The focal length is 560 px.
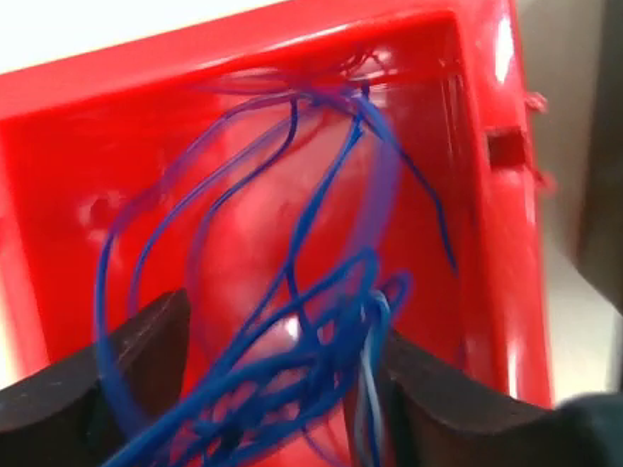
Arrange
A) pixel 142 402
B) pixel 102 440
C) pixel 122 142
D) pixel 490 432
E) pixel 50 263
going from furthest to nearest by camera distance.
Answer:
pixel 122 142
pixel 50 263
pixel 142 402
pixel 102 440
pixel 490 432

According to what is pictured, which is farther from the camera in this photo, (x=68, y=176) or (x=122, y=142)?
(x=122, y=142)

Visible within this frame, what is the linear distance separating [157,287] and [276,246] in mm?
42

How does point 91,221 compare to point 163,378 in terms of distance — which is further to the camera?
point 91,221

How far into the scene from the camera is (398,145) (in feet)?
0.580

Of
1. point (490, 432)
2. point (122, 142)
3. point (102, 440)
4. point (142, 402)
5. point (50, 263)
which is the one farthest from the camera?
point (122, 142)

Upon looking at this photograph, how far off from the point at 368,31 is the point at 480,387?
2.57 inches

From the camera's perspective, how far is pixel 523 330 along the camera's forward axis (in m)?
0.103

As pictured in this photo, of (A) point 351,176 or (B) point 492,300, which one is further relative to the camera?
(A) point 351,176

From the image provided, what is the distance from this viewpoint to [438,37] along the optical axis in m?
0.113

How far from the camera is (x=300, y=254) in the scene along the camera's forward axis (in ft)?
0.614

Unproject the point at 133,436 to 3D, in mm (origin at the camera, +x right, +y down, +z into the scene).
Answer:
(-33, 38, 102)

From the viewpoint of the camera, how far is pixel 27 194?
12.9 centimetres

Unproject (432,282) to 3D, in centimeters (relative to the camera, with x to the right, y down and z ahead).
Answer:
(3.9, 1.6, 18.0)

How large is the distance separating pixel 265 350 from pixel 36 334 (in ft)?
0.275

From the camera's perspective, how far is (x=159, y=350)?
0.122 meters

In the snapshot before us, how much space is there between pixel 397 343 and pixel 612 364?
105 mm

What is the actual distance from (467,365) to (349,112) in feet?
0.293

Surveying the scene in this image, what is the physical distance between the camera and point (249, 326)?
19.4cm

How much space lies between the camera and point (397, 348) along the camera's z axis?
0.330ft

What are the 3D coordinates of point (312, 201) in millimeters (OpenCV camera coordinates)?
(0, -10, 184)

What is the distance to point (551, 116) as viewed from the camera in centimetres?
16.8

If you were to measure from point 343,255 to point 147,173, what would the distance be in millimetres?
70
